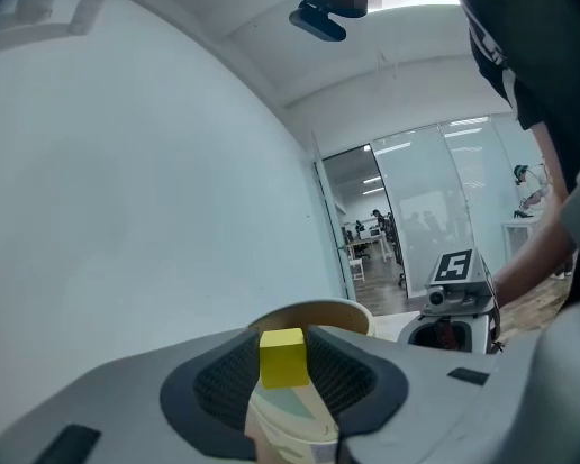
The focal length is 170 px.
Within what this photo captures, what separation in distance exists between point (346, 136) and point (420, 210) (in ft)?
5.409

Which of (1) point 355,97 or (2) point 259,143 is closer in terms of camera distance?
(2) point 259,143

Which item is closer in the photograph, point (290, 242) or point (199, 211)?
point (199, 211)

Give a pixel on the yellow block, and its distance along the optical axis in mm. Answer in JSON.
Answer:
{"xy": [284, 356], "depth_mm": 99}

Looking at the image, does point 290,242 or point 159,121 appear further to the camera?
point 290,242

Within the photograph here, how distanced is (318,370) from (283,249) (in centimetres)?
100.2

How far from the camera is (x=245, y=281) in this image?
0.677 metres

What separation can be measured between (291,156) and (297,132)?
3.990ft

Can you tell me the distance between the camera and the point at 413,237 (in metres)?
2.375

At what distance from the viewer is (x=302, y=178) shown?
205.9 cm

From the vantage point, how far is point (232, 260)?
64.2cm

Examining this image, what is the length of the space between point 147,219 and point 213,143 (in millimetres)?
506

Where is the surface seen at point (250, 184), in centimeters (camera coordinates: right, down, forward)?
(-22.2, -26.7, 92.1)

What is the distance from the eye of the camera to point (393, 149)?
2.318 metres

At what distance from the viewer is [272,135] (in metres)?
1.519

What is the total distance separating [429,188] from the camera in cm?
218.8

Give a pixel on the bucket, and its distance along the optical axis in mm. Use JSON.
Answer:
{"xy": [311, 315], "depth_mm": 266}

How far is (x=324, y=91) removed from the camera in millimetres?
2419

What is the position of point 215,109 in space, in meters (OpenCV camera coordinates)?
(-0.401, -0.678, 0.774)
